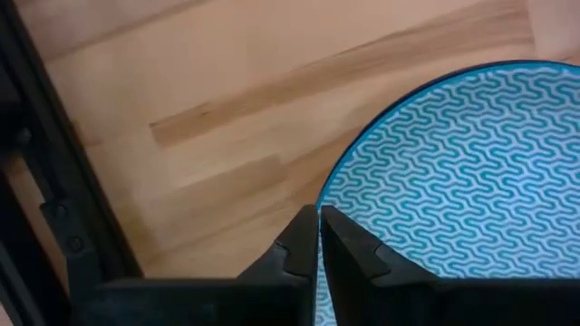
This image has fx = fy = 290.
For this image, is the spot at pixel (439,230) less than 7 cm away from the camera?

nope

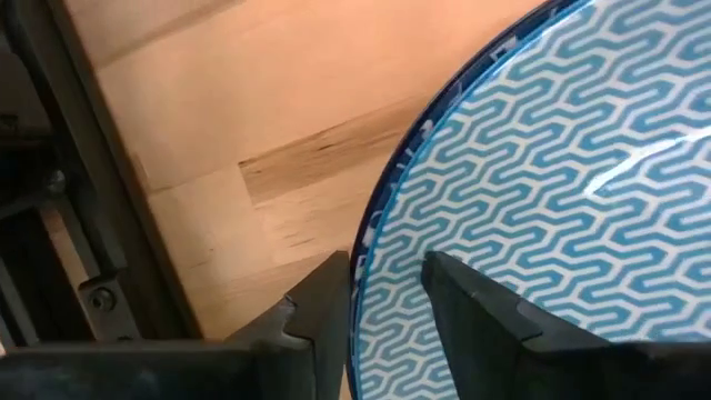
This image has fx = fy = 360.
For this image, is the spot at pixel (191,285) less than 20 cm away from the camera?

yep

